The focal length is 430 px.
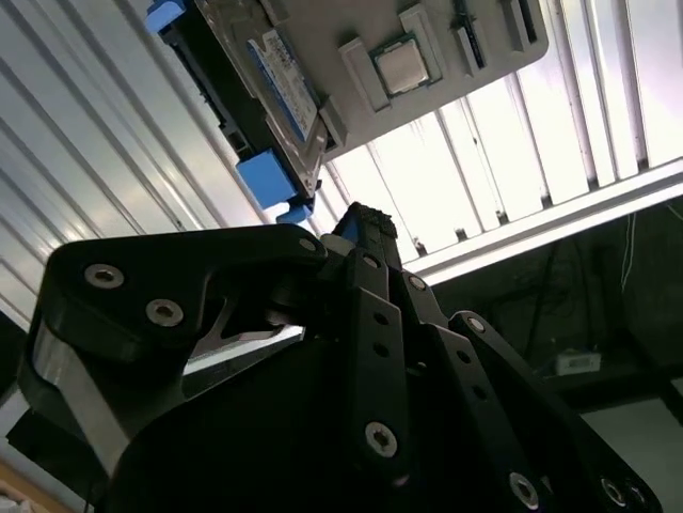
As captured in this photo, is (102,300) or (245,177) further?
(245,177)

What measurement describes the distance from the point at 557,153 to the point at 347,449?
36.6 cm

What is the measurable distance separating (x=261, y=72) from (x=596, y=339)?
5.482ft

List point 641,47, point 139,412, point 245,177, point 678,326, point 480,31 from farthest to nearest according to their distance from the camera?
point 678,326
point 641,47
point 480,31
point 245,177
point 139,412

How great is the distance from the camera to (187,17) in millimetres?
176

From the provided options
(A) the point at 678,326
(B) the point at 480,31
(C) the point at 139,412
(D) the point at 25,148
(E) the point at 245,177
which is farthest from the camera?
(A) the point at 678,326

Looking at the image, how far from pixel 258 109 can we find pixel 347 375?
0.510ft

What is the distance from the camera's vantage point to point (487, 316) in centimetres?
148.2

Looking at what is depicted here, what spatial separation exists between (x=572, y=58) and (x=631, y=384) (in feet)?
5.626

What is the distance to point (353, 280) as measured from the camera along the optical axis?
0.349 feet

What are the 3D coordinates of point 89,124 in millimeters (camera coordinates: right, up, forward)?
(-216, 112, 362)

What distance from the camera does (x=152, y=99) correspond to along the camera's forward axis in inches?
13.71

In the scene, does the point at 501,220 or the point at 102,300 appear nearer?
the point at 102,300

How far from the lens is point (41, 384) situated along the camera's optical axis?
7.9cm

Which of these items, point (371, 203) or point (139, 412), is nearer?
point (139, 412)

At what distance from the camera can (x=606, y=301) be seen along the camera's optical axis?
1.429 meters

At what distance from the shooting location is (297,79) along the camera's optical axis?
28.4cm

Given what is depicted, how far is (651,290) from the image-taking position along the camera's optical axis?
1394 millimetres

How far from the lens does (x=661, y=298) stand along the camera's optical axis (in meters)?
1.407

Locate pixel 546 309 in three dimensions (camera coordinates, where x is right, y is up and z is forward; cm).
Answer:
(71.6, -18.9, 145.4)

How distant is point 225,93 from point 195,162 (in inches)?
7.86

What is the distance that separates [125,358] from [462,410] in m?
0.059

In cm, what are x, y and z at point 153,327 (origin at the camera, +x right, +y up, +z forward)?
(-3.1, -1.2, 6.9)
